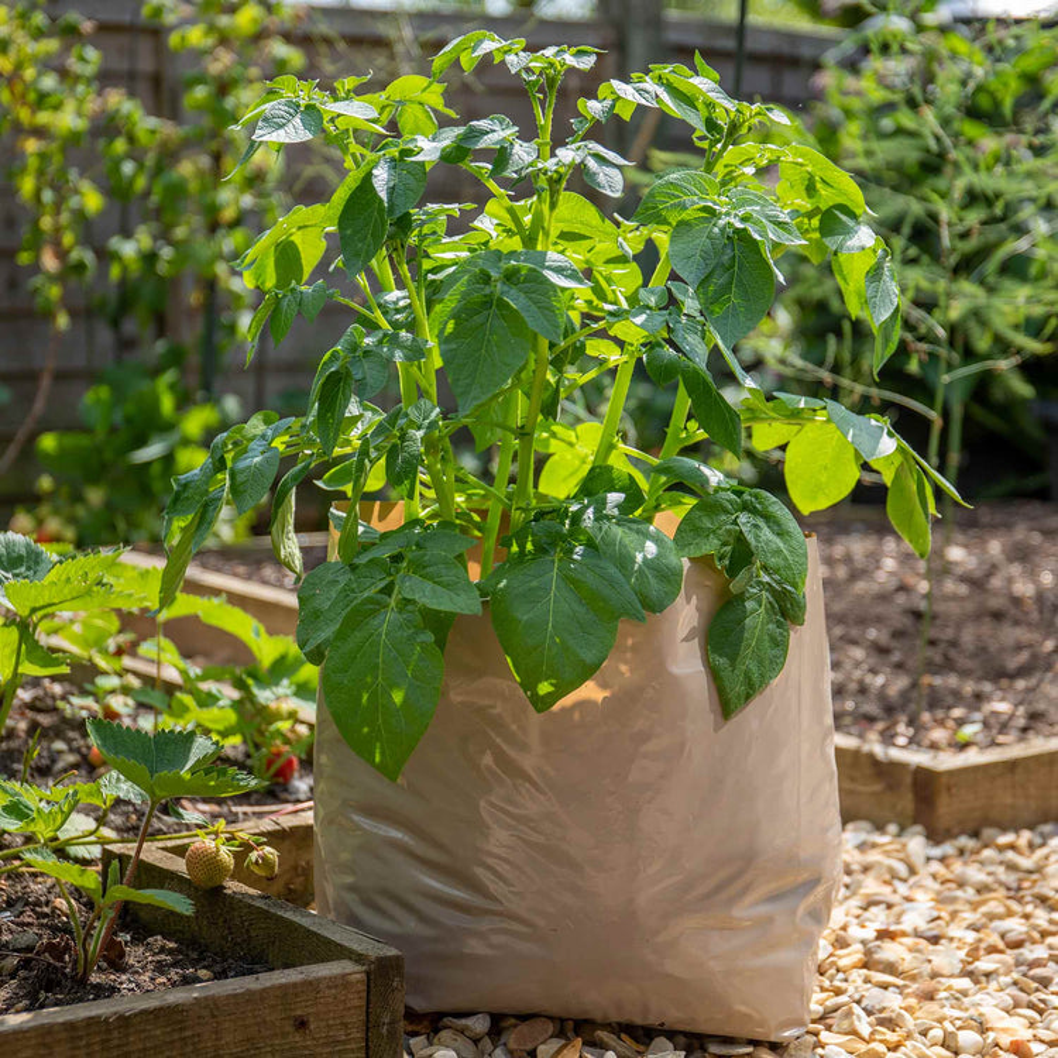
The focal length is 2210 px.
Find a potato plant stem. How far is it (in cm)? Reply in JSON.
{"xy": [529, 435], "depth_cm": 141.1}
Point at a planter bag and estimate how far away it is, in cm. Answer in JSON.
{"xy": [603, 837], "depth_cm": 138.3}
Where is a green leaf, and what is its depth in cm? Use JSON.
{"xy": [382, 682], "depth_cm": 130.9}
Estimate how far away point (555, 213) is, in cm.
143.1
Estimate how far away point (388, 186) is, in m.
1.32
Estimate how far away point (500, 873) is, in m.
1.40
